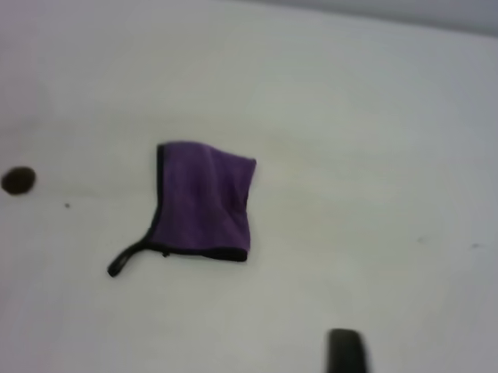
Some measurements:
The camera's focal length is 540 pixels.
<question>If a person looks straight into the lens, is the stain located at (19, 181) on their right side relative to the rag located at (201, 200)?</question>
<answer>yes</answer>
<question>If the rag located at (201, 200) slid into the stain located at (19, 181), which way would the stain located at (19, 181) get knocked from the camera's view, right or left?</question>
<answer>left</answer>
